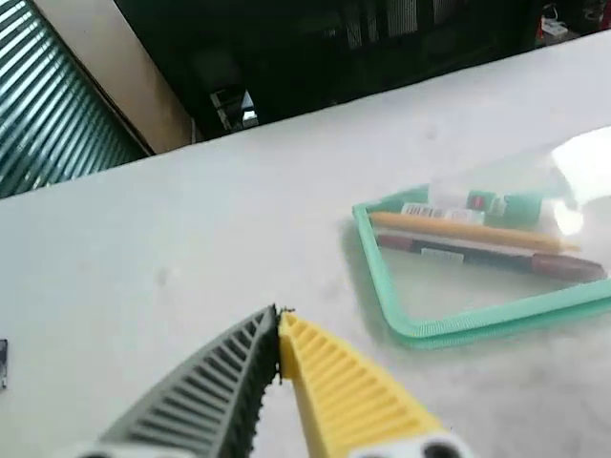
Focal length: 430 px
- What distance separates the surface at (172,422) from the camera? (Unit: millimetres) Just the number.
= 86
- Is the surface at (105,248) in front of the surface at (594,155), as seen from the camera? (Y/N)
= N
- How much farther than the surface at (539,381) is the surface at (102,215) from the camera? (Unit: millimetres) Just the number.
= 213
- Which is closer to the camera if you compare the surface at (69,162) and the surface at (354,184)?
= surface at (354,184)
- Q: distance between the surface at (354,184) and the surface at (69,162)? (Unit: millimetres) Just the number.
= 701
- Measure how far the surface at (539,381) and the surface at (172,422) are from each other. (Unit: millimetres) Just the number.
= 218
